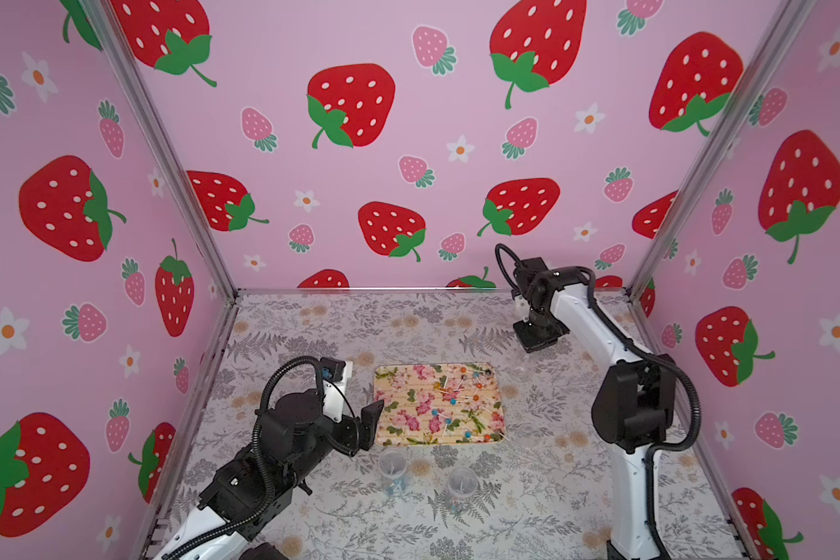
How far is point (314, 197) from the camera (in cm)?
104.8
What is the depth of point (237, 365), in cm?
107.3
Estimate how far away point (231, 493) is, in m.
0.500
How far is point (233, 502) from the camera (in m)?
0.494
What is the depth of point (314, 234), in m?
1.131
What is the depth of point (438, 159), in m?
0.979
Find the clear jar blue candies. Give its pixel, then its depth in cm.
(394, 474), 79.4 cm
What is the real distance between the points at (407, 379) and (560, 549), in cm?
48.2
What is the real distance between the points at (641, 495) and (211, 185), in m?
1.075
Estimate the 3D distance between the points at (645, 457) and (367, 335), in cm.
72.0
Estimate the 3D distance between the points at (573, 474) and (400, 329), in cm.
54.5
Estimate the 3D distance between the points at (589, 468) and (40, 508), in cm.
97.4
